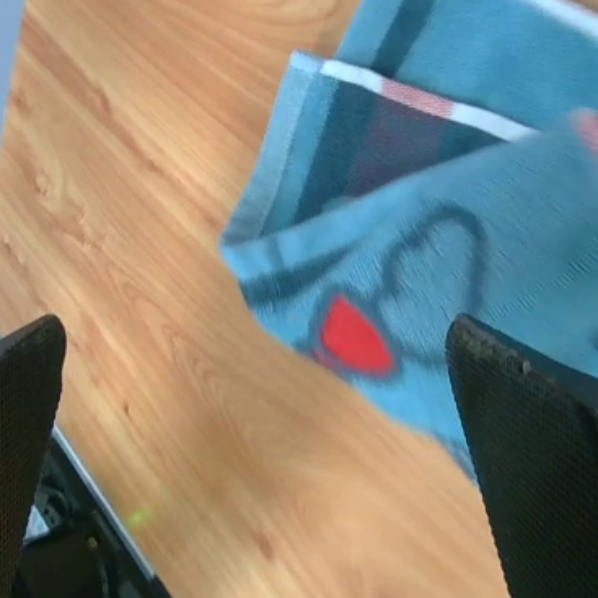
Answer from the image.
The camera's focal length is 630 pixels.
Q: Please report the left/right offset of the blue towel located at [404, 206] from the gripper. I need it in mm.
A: Right by 47 mm.
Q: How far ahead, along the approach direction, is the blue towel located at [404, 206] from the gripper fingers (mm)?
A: 62 mm.
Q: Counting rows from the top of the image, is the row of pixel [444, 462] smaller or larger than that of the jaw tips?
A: Larger.
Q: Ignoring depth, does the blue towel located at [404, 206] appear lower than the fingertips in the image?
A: No.
